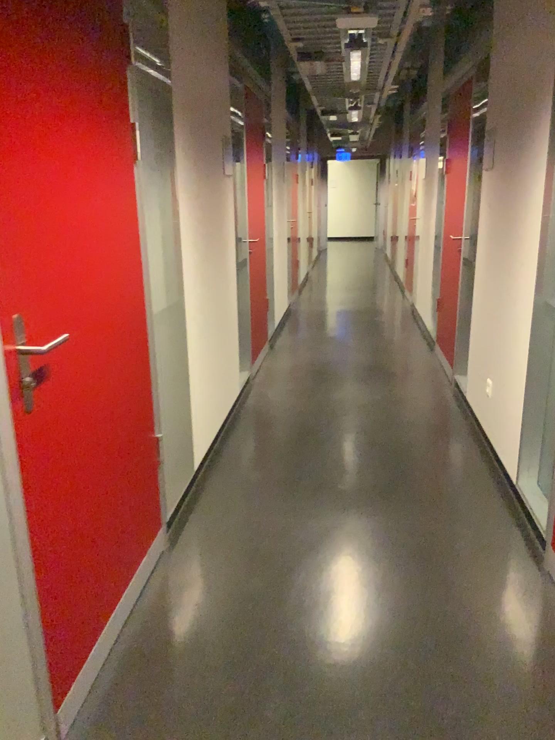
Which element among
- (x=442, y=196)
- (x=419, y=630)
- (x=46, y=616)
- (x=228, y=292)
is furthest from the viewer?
(x=442, y=196)

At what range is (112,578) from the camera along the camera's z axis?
78.9 inches

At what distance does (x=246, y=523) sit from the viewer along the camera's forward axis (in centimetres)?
270

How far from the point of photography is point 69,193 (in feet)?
5.35

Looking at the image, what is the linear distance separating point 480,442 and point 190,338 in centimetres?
172

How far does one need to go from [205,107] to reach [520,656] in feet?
8.96

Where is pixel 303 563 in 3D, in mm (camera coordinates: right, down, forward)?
(106, 785, 2396)

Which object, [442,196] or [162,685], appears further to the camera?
[442,196]

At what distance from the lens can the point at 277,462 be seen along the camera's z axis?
3316 millimetres

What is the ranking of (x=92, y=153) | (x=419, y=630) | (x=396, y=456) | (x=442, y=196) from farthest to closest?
(x=442, y=196), (x=396, y=456), (x=419, y=630), (x=92, y=153)

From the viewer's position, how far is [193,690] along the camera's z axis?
179 cm

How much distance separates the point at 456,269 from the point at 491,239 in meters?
1.10

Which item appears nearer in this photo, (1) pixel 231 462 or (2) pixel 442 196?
(1) pixel 231 462

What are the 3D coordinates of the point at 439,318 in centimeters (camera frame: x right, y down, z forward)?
(128, -34, 482)

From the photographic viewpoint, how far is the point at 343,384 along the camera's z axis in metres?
4.52

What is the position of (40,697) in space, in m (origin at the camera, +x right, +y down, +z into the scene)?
(-0.58, 0.83, 1.52)

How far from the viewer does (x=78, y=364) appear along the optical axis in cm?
170

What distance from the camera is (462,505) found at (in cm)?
281

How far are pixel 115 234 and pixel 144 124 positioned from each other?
512 mm

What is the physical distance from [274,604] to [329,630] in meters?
0.23

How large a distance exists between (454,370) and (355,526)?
7.00ft

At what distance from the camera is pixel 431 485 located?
9.86 ft

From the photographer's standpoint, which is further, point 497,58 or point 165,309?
point 497,58
